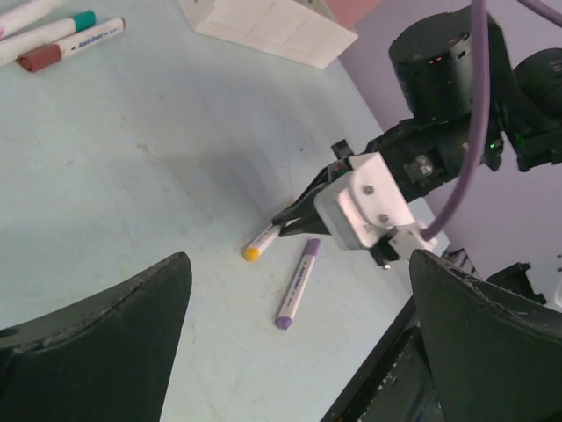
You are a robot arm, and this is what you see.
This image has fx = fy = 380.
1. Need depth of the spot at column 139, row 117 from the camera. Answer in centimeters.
Approx. 33.1 centimeters.
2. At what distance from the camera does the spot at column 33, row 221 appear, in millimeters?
Approx. 232 millimeters.
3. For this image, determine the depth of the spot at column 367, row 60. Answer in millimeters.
Approx. 836 millimeters.
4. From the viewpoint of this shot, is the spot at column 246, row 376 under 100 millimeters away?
No.
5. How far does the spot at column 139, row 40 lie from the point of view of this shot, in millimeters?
Approx. 381 millimeters.
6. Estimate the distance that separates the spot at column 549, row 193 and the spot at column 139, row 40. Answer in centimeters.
Approx. 73.7 centimeters.
